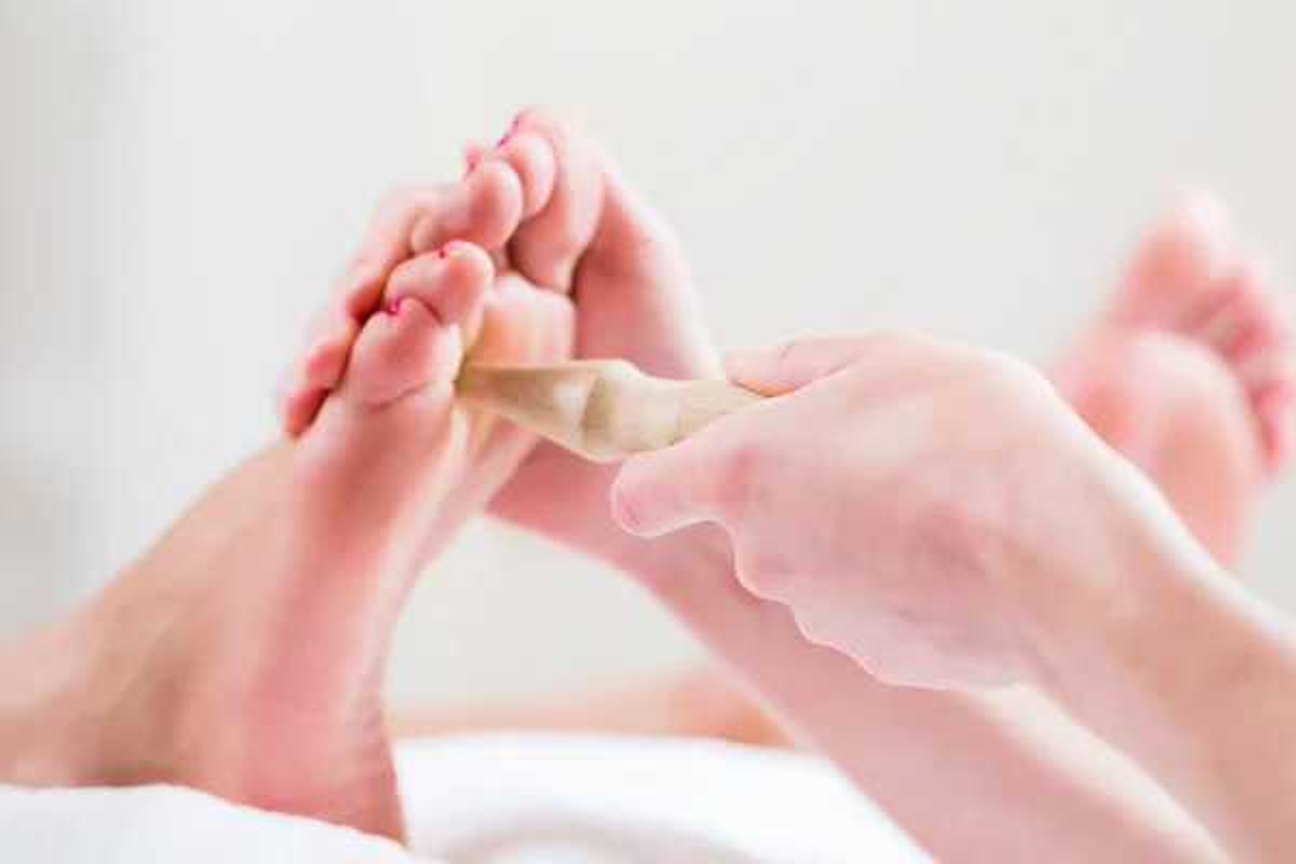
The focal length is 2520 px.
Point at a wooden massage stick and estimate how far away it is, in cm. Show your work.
Position in the image: (601, 405)
Endpoints: (459, 392), (759, 400)
Size in the image = sqrt((759 - 459)**2 + (400 - 392)**2) = 300 px
Physical size ~ 8.0 cm
Distance from the camera = focal length * physical size / size in the image = 2520 * 8.0 / 300 = 67.2 cm
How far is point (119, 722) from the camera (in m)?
0.733
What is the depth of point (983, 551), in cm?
57.0
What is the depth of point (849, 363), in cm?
60.9
